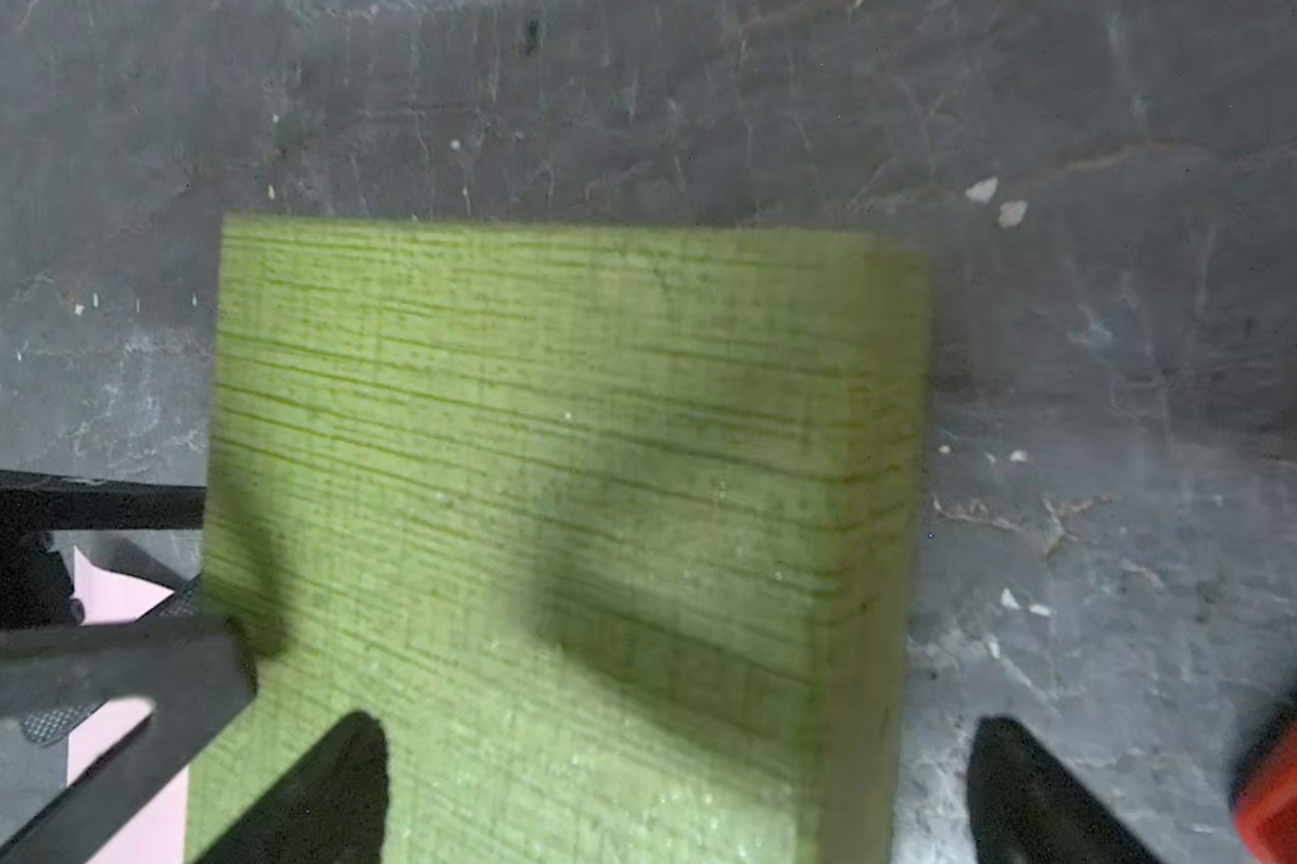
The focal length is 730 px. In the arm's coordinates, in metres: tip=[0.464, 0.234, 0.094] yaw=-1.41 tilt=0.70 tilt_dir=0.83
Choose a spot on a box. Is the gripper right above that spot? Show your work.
Box: at (564, 467)
Spot straight below the gripper: (684, 737)
Offset right in the image ~ -0.019 m
Offset up in the image ~ 0.032 m
Image right, in the arm's axes = (cos(yaw), sin(yaw)) = (cos(-1.41), sin(-1.41)) = (0.160, -0.987)
Image up, in the arm's axes = (-sin(yaw), cos(yaw)) = (0.987, 0.160)
Move = offset right * image right + offset up * image up = -0.019 * (0.160, -0.987) + 0.032 * (0.987, 0.160) = (0.029, 0.024) m
Goal = tip + move = (0.464, 0.234) + (0.029, 0.024) = (0.493, 0.258) m
Distance to move = sqrt(0.029**2 + 0.024**2) = 0.038 m
Lined up (within 0.02 m)? 0.038 >= 0.02, so no
